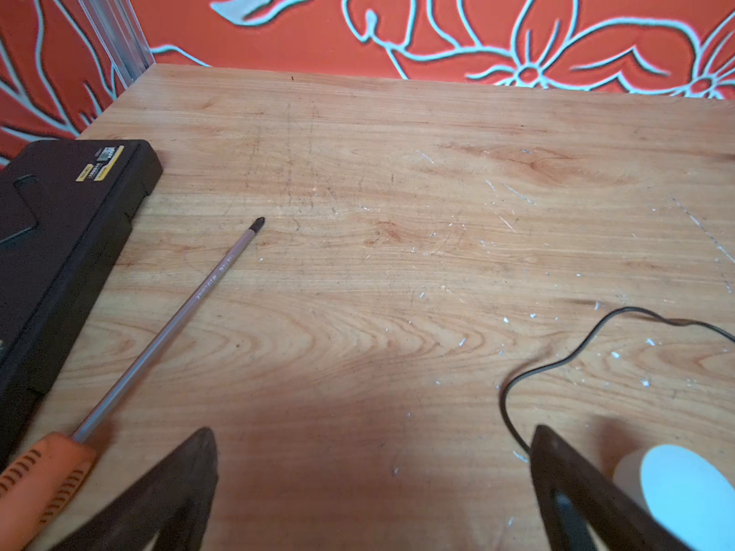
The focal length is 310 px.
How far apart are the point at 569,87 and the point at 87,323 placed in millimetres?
558

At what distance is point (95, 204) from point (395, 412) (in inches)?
8.90

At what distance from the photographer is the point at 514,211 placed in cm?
24.9

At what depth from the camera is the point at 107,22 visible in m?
0.332

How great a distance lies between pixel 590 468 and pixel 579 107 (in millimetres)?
407

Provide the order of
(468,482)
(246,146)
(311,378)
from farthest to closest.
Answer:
1. (246,146)
2. (311,378)
3. (468,482)

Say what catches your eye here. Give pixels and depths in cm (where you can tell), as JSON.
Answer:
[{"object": "screwdriver", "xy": [155, 344], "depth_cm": 17.4}, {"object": "thin black cable", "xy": [630, 309]}]

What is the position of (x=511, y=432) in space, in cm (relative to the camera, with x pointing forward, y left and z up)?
(15.6, -7.2, -7.4)

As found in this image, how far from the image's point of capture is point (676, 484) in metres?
0.126

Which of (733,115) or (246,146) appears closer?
(246,146)

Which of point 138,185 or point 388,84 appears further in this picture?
point 388,84

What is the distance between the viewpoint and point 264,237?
0.739ft

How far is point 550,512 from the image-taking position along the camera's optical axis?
0.281ft

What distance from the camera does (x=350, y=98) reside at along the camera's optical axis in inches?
13.68

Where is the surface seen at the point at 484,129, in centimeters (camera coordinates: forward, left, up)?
(31.9, -12.3, 14.4)

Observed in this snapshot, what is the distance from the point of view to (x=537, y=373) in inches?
6.84

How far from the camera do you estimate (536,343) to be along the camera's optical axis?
0.184 meters

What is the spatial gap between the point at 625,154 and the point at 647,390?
24.0cm
